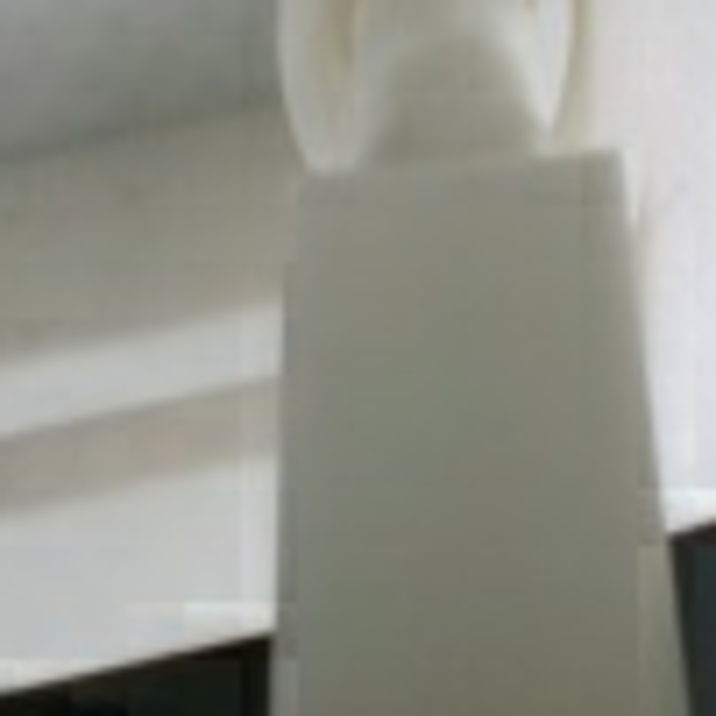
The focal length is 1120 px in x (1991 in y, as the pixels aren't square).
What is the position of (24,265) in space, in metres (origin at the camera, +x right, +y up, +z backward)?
(-0.043, 0.007, -0.148)

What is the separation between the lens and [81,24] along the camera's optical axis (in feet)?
0.488

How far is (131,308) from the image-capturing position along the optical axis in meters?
0.143

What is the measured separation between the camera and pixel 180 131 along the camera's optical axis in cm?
15.4

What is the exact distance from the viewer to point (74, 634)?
163 mm

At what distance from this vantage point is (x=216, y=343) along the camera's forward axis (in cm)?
14.2

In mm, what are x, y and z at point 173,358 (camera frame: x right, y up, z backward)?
(-23, 0, -142)

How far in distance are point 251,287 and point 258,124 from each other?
17 millimetres

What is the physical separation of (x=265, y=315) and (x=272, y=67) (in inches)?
0.85

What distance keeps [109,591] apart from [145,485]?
0.012 m

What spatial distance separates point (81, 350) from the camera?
14.2 cm

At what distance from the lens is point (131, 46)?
15.0 cm

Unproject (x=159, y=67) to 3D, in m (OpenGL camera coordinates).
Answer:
(-0.026, 0.022, -0.152)

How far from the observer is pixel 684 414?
15.3cm

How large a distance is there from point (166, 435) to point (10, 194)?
1.09 inches

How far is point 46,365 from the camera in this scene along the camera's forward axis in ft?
0.465
